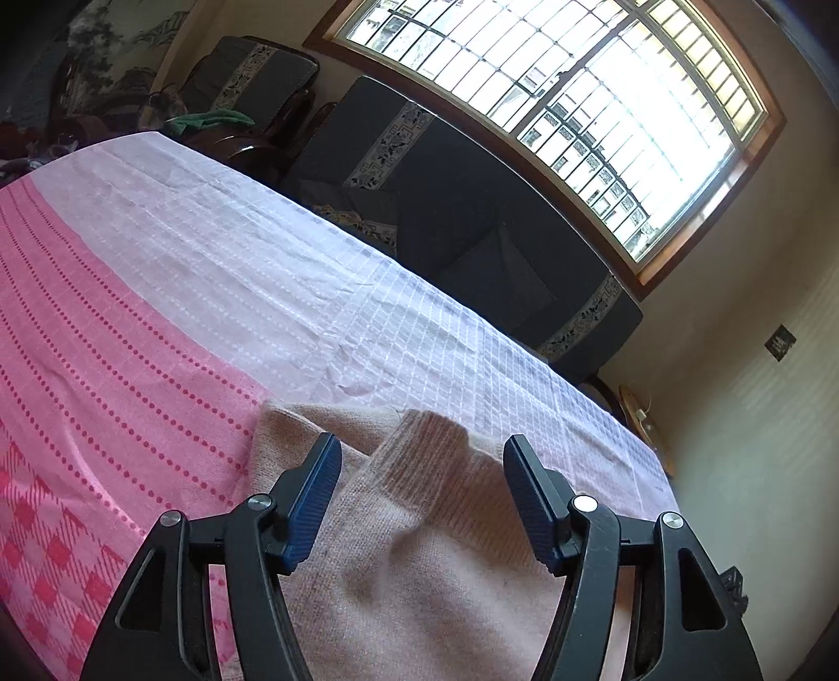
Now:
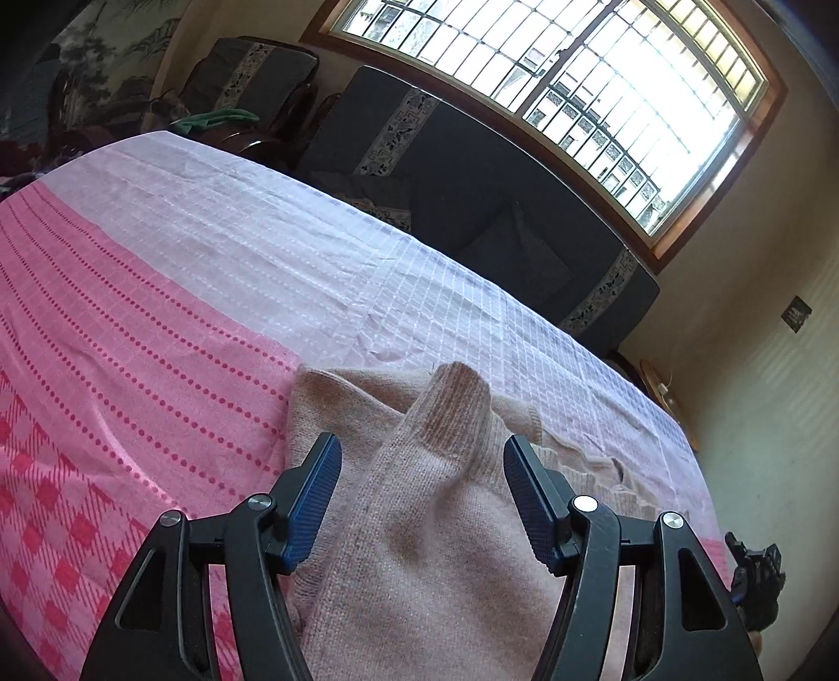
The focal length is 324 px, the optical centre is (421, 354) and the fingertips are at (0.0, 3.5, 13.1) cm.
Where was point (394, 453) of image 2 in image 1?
[356, 499]
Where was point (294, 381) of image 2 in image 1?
[259, 417]
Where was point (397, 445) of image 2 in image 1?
[360, 491]
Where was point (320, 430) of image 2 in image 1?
[281, 469]
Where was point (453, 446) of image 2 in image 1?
[413, 497]
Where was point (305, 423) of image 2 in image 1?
[267, 462]
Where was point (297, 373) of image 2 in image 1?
[262, 410]
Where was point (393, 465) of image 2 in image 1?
[354, 511]
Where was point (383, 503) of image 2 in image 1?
[341, 548]
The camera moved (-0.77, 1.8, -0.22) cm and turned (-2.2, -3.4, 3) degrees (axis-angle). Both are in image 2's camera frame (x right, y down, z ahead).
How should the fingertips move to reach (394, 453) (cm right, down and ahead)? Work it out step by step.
Match in image 1: (356, 499)
Lens distortion: too large to triangulate
Estimated depth ≈ 14.4 cm
Right of the camera = (x − centre x) × depth ÷ focal length = (394 − 421) × 14.4 ÷ 324 = -1.2 cm
Down from the camera = (y − centre y) × depth ÷ focal length = (453 − 354) × 14.4 ÷ 324 = 4.4 cm
From the fingertips = (right, down, depth) − fingertips = (-1.2, 4.4, 14.4) − (0.0, 3.5, 13.1) = (-1.2, 0.9, 1.3) cm
Between the fingers? maybe
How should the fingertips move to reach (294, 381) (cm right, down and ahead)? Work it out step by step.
Match in image 1: (259, 417)
Lens distortion: too large to triangulate
Estimated depth ≈ 16.5 cm
Right of the camera ≈ -6.8 cm
Down from the camera ≈ 1.4 cm
From the fingertips = (right, down, depth) − fingertips = (-6.8, 1.4, 16.5) − (0.0, 3.5, 13.1) = (-6.8, -2.1, 3.4) cm
Between the fingers? no
